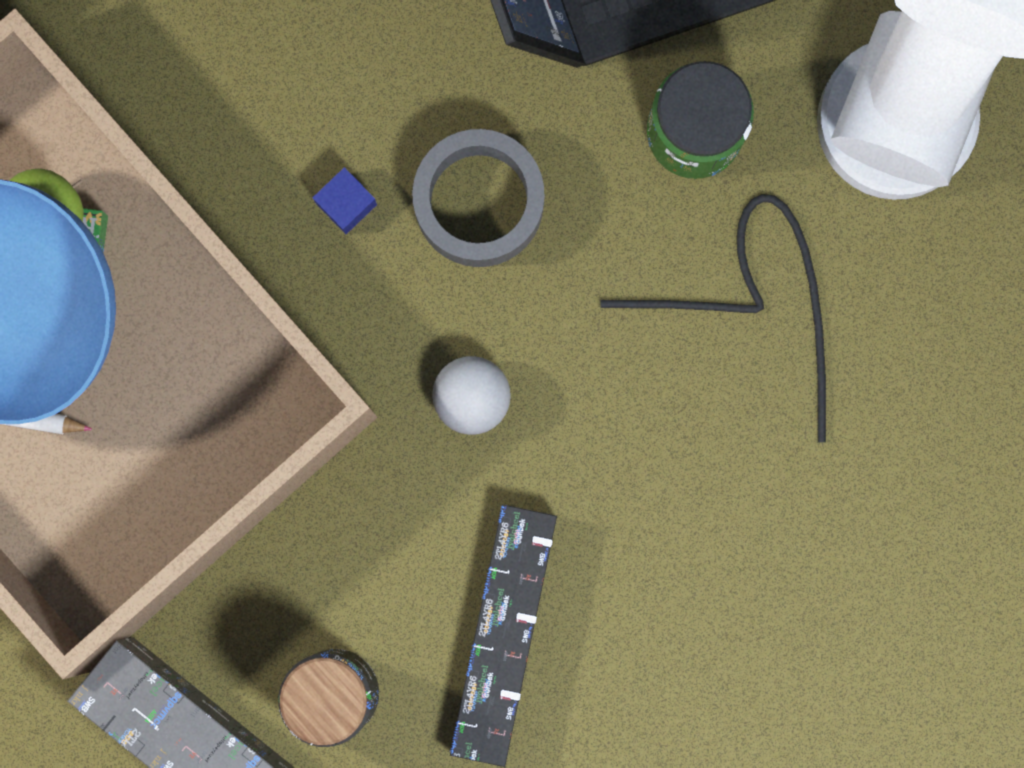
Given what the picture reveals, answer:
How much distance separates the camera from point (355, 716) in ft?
6.223

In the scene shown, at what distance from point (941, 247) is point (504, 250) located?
34.8 cm

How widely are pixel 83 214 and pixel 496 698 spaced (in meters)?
0.486

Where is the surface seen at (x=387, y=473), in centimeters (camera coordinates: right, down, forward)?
(-9.8, 7.0, 205.1)

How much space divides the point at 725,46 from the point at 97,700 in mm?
705

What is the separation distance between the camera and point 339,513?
2049 millimetres

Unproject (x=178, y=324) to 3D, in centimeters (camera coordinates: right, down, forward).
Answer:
(-26.2, -4.7, 205.6)

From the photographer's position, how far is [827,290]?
6.763ft

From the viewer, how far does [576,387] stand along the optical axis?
2056 millimetres

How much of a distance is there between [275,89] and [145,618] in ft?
1.405

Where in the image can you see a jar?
(699,119)

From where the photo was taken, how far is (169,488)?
2047 mm

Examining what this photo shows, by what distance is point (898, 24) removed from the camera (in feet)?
5.722

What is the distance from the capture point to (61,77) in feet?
6.404

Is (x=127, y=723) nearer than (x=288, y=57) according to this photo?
Yes

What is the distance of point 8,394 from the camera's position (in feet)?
6.469
